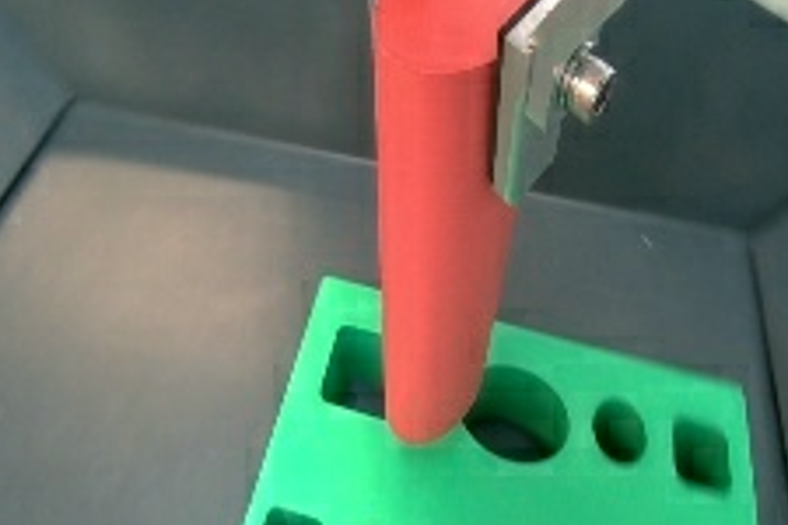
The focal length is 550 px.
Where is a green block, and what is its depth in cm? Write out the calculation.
Location: (621, 505)
Edge pixels: (260, 476), (751, 476)
Apparent size = 751 − 260 = 491 px
Real size ≈ 23.6 cm
Depth = focal length × real size / apparent size = 550 × 23.6 / 491 = 26.4 cm
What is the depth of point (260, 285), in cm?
36.7
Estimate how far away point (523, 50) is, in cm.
11.0
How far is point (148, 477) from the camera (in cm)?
30.6
